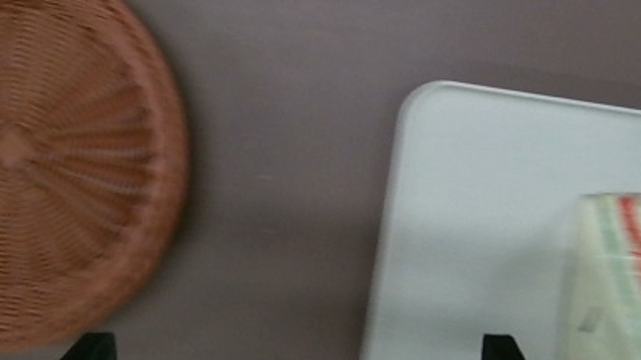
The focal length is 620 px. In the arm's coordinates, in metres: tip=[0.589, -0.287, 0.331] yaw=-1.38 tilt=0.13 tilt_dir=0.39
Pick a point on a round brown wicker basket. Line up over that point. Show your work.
Round brown wicker basket: pixel (11, 123)
Where the gripper would land: (344, 195)
Offset right in the image ≈ -0.257 m
Offset up in the image ≈ 0.060 m
Image right, in the arm's axes = (cos(yaw), sin(yaw)) = (cos(-1.38), sin(-1.38)) = (0.190, -0.982)
Image up, in the arm's axes = (-sin(yaw), cos(yaw)) = (0.982, 0.190)
Move = offset right * image right + offset up * image up = -0.257 * (0.190, -0.982) + 0.060 * (0.982, 0.190) = (0.010, 0.264) m
Target = tip + move = (0.589, -0.287) + (0.010, 0.264) = (0.599, -0.023) m
Distance to move = sqrt(0.010^2 + 0.264^2) = 0.264 m
Lined up before moving (within 0.02 m)? 0.264 >= 0.02, so no
